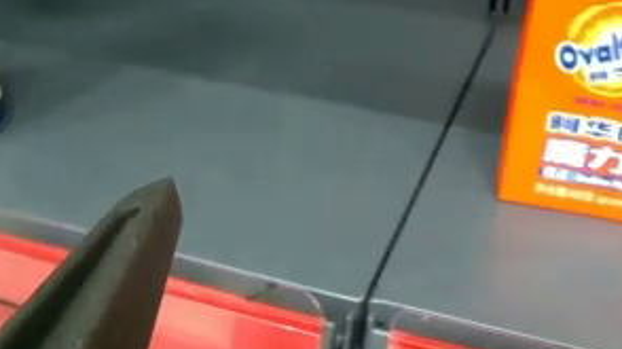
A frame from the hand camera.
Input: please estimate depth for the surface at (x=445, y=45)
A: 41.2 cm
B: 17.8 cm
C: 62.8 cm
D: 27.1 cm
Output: A
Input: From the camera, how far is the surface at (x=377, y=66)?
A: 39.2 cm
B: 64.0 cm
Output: A
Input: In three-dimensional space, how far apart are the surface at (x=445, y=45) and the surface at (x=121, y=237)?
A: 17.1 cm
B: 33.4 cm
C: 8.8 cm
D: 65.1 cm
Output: B
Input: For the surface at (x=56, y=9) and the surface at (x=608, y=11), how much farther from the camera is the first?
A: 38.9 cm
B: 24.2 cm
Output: B
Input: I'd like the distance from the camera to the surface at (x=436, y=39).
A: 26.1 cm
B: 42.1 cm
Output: B
